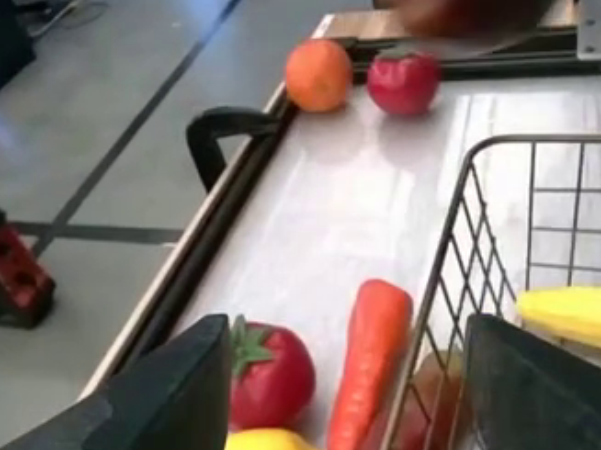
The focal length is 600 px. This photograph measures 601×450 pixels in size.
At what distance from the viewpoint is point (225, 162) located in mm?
640

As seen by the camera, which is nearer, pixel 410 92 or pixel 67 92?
pixel 410 92

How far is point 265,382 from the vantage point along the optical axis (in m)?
0.339

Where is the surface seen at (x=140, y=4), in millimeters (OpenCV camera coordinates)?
(-985, -1355, 3675)

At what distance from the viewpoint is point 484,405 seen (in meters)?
0.095

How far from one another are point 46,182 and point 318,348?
222.0 cm

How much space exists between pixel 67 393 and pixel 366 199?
1.305 meters

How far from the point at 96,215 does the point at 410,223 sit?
181.8 cm

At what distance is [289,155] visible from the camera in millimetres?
601

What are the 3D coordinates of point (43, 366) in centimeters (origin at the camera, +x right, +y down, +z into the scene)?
(-71.6, 39.4, 163.0)

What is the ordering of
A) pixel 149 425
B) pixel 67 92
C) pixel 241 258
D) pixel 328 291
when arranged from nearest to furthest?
pixel 149 425 < pixel 328 291 < pixel 241 258 < pixel 67 92

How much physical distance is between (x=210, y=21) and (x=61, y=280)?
1.861 meters

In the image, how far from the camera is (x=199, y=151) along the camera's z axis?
637 mm

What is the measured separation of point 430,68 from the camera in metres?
0.566

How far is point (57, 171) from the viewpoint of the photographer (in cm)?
241.1

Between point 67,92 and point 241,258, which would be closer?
point 241,258

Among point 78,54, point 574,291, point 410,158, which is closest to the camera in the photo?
point 574,291

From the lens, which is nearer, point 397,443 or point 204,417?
point 204,417

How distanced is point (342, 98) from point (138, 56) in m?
2.721

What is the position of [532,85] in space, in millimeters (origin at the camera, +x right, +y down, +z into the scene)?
(226, -136, 588)

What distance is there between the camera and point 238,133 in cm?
61.2

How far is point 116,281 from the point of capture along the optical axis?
1.818 metres

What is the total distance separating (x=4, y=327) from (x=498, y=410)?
1.951 m
